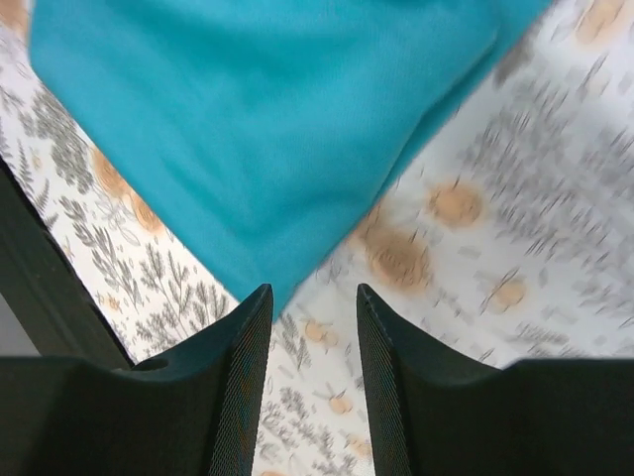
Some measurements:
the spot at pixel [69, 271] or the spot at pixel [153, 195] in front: The spot at pixel [153, 195].
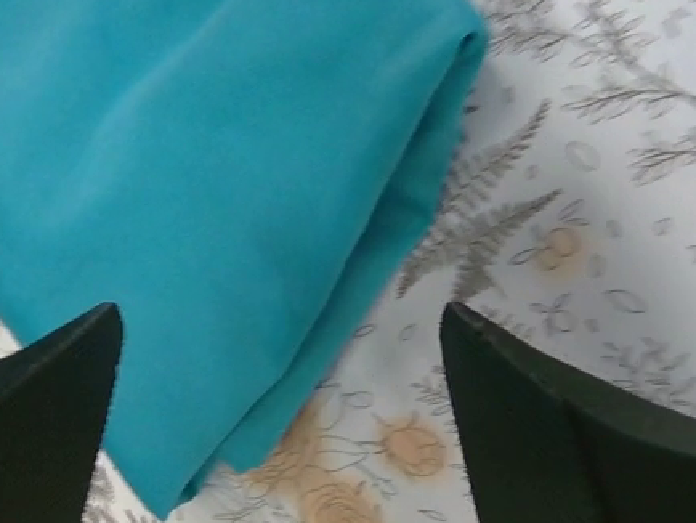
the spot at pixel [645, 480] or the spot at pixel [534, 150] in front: The spot at pixel [645, 480].
